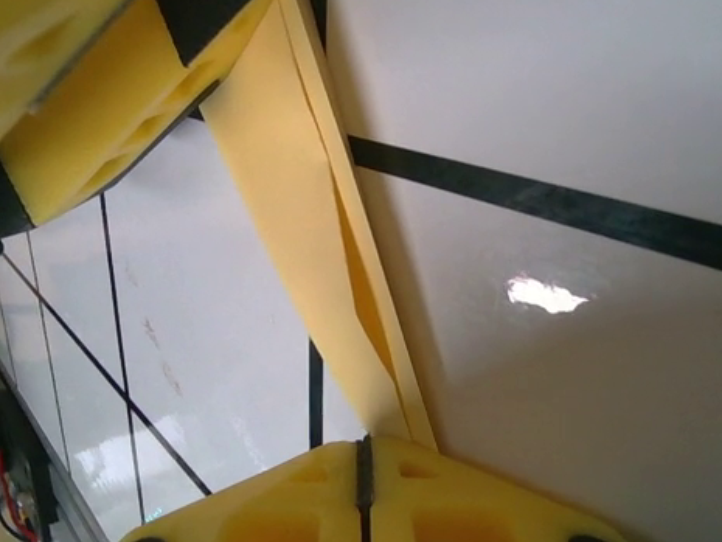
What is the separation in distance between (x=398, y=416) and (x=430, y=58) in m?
0.05

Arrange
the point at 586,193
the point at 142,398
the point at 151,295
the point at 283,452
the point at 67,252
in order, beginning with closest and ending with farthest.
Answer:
the point at 586,193
the point at 283,452
the point at 151,295
the point at 142,398
the point at 67,252

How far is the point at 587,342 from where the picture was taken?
65 mm

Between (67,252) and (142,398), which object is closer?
(142,398)

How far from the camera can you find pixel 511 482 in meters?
0.08

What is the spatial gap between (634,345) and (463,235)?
23mm

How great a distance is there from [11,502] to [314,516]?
1.381ft

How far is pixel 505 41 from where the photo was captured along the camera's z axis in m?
0.06

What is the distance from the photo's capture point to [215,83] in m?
0.10

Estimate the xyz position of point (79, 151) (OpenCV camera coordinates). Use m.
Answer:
(-0.042, -0.018, 0.089)

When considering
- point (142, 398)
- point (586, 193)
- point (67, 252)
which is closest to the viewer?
point (586, 193)

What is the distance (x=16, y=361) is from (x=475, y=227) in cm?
36.0

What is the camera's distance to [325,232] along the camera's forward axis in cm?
9.1

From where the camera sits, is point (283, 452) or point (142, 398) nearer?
point (283, 452)

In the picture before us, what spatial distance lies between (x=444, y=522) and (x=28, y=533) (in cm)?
42.0

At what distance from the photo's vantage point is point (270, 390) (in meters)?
0.12

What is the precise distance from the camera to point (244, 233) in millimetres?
116

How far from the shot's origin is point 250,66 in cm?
9.2

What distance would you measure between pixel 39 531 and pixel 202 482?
0.27 m

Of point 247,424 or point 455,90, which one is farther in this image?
point 247,424

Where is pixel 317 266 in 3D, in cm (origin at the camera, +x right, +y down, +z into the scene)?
(-0.7, -0.1, 9.4)

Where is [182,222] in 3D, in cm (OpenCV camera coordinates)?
(-4.0, -1.1, 13.6)

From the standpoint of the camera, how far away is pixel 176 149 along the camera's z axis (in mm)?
129
